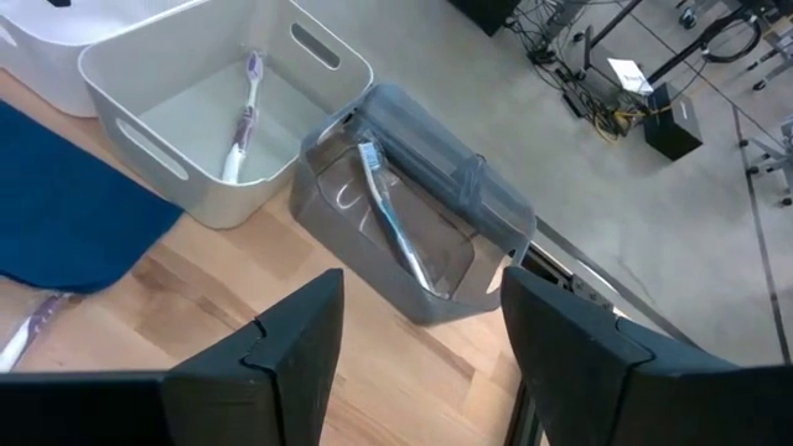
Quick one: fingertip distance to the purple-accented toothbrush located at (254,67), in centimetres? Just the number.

36.5

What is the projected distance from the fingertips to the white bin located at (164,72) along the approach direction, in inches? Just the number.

10.0

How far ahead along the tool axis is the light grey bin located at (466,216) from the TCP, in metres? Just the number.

0.309

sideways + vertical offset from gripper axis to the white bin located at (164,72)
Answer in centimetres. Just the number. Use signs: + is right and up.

(-20.0, 5.4)

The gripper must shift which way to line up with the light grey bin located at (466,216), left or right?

right

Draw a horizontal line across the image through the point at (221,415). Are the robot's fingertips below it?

no

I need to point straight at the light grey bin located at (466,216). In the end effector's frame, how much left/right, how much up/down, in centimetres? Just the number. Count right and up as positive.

(6.5, -9.2)

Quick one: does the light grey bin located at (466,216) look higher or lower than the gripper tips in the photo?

higher

